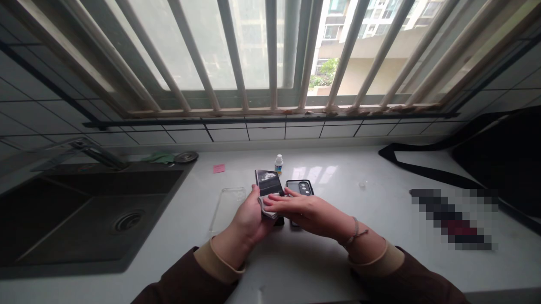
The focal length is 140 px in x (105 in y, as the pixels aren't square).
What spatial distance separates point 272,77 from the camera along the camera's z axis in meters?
0.409

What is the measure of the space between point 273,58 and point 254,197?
0.475 meters

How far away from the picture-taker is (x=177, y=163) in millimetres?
554

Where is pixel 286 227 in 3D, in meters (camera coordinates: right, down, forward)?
(0.040, 0.249, 0.337)

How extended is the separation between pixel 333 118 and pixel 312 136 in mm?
118

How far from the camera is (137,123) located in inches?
20.01

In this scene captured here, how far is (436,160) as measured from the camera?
1.640ft

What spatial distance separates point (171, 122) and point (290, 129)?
43.6 cm

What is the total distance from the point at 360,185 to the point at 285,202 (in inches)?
11.98

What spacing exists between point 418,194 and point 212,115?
71.7cm

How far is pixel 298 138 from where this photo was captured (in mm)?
579

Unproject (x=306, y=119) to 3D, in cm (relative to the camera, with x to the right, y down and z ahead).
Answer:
(13.6, -16.1, 51.2)

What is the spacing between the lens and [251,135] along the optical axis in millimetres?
563

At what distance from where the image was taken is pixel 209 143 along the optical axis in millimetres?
588

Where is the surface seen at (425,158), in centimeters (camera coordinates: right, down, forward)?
(58.9, 3.5, 50.4)

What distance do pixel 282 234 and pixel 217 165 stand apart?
0.354 metres

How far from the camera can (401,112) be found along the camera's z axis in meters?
0.497

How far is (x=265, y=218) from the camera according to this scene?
0.292 m
